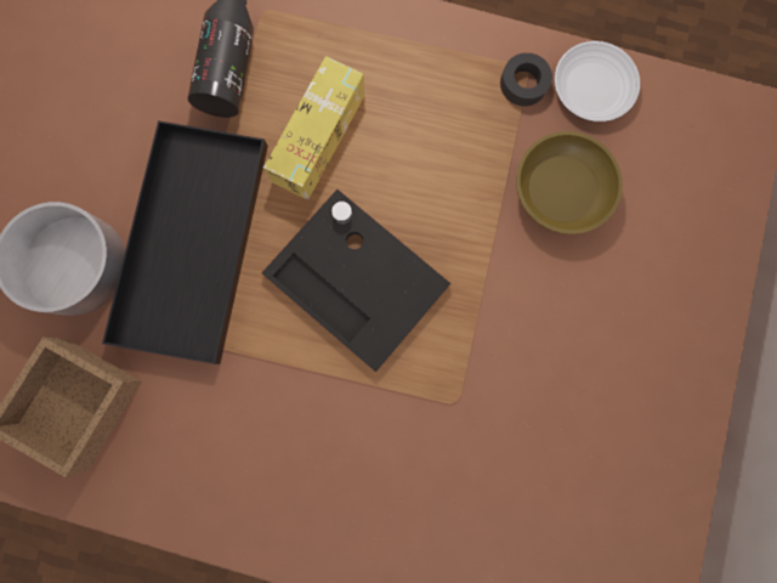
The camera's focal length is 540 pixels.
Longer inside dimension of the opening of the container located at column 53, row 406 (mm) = 92
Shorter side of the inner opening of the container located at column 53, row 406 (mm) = 82
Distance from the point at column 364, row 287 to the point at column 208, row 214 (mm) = 200
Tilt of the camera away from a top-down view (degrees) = 8
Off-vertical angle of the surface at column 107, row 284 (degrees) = 1
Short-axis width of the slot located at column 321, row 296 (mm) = 35
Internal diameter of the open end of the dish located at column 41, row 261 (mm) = 110
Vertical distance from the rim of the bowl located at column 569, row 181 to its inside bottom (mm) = 23
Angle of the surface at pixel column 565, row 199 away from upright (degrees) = 90
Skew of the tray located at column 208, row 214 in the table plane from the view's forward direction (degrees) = 6
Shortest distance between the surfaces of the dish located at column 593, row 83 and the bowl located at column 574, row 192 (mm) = 28
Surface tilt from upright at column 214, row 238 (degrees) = 90
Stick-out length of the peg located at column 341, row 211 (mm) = 16
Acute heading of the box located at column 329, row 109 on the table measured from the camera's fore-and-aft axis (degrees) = 23
